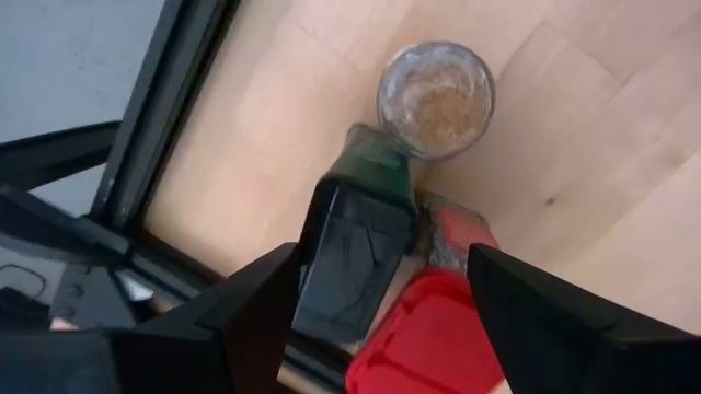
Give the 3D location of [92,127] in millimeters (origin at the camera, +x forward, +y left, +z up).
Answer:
(264, 196, 55)

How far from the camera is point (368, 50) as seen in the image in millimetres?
159

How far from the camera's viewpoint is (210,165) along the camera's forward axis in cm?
19.1

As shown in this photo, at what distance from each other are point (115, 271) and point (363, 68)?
0.174 m

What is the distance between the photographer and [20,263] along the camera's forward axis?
1.414 m

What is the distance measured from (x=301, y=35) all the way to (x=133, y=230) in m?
0.141

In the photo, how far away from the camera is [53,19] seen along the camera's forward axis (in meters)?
1.025

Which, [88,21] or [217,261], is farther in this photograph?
[88,21]

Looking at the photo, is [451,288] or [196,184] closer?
[451,288]

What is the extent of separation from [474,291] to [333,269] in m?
0.042

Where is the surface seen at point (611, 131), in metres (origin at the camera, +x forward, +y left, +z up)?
(0.159, -0.117, 0.031)

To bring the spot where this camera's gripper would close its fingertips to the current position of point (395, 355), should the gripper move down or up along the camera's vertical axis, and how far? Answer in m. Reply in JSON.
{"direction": "down", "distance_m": 0.033}

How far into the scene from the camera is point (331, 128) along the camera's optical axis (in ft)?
0.573

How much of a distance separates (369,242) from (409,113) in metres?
0.042

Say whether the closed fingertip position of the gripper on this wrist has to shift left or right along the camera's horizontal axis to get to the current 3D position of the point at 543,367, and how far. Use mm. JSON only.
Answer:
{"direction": "right", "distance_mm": 29}

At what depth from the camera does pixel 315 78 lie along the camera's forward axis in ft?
0.546

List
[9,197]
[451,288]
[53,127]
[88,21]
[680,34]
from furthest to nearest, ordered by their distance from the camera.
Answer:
[53,127], [88,21], [9,197], [680,34], [451,288]

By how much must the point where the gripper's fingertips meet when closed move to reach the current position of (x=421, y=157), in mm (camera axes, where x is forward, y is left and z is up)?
(11, -13, 34)

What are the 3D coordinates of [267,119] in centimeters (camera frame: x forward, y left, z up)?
(17.7, 4.3, 4.0)

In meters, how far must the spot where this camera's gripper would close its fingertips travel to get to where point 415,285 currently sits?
0.013

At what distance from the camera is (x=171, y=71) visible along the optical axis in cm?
15.7

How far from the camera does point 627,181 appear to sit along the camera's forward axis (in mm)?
167

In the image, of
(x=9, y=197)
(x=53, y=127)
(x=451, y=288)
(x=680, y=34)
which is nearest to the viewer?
(x=451, y=288)

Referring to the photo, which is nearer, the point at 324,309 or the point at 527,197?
the point at 324,309

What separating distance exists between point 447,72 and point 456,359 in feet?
0.302

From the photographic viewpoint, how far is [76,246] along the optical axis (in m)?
0.179

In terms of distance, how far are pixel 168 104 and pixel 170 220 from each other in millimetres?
75
